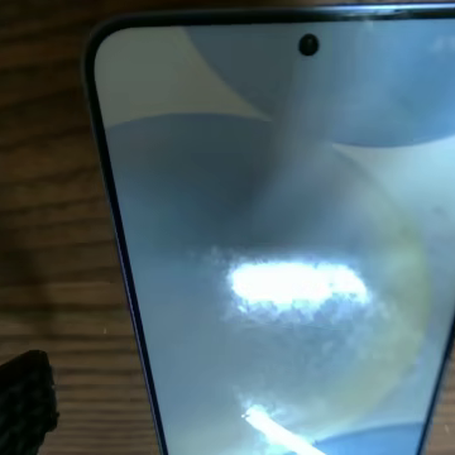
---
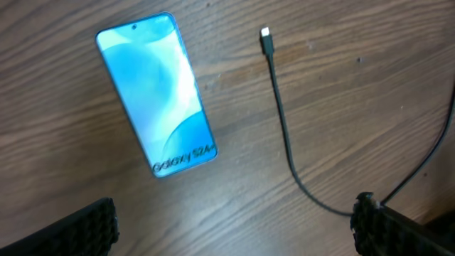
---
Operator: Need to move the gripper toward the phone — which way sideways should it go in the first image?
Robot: right
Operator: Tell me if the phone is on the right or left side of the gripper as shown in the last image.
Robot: left
